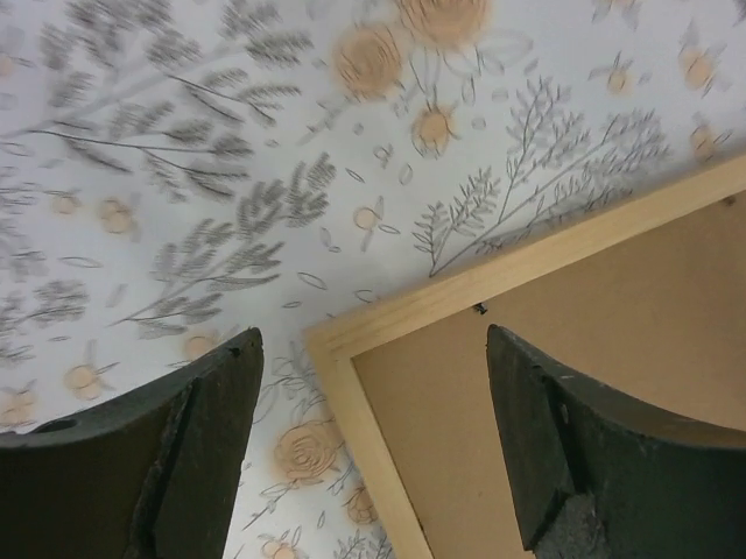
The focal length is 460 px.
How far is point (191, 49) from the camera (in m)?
0.177
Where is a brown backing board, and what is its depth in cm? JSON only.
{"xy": [646, 315], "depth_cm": 21.9}
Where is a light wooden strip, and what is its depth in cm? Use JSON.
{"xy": [389, 319], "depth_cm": 19.2}
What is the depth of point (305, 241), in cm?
19.4
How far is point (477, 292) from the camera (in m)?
0.196
